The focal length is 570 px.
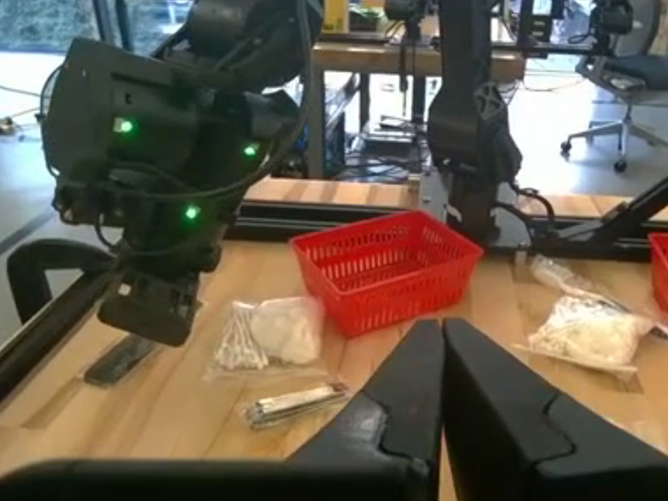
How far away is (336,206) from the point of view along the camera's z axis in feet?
2.36

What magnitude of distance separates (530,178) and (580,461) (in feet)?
10.09

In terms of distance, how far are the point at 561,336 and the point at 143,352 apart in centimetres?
35.2

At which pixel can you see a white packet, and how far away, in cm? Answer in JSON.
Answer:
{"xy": [269, 331], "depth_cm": 48.9}

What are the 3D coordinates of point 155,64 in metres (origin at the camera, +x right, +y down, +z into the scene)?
(-0.103, -0.108, 0.341)

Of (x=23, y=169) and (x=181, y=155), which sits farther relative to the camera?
(x=23, y=169)

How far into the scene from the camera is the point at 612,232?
59.2 cm

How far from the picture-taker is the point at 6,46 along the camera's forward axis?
4711 millimetres

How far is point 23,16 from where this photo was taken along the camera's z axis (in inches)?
180.10

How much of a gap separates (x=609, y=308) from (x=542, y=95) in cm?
419.3

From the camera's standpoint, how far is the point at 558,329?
467 mm

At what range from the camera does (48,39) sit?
4.62 metres

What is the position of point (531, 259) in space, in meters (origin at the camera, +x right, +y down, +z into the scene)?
(0.216, 0.010, 0.603)

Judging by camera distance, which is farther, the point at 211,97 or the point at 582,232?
the point at 582,232

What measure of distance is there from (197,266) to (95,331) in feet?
0.57

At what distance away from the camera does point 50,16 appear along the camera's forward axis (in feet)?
14.88

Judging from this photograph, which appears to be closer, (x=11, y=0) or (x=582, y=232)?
(x=582, y=232)

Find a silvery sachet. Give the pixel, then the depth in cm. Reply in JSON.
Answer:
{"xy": [290, 401], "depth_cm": 43.5}

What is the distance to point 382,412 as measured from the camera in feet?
0.22
